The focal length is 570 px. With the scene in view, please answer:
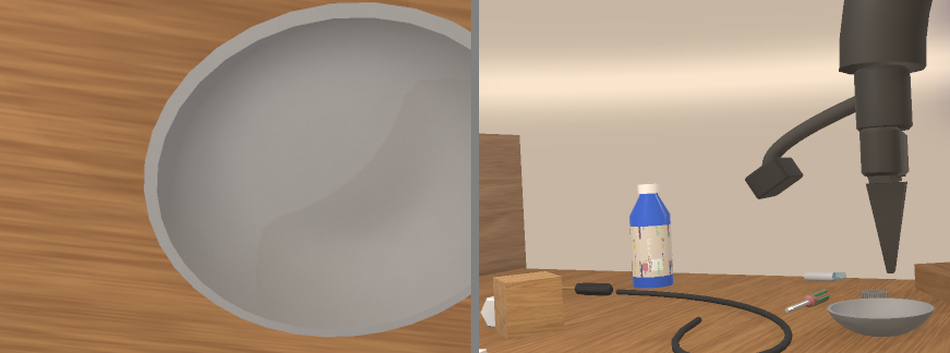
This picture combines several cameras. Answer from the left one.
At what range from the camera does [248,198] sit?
157mm

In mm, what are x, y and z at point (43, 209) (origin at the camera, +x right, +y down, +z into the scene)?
(-55, 9, 169)

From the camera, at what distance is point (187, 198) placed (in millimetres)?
147

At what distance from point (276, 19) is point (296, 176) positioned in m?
0.05

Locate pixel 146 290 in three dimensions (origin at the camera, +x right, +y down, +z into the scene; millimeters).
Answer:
(-28, 36, 185)

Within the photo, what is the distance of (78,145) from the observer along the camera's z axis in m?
0.16

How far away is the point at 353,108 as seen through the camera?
0.14 metres

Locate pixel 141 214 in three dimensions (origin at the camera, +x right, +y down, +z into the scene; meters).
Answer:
(-0.027, 0.011, 0.168)

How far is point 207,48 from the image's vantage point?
0.456 ft

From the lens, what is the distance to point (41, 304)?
190 mm

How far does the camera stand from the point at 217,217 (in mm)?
155

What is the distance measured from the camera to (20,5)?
13.6 centimetres

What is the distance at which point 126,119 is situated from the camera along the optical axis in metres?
0.15

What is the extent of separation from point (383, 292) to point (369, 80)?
62 mm
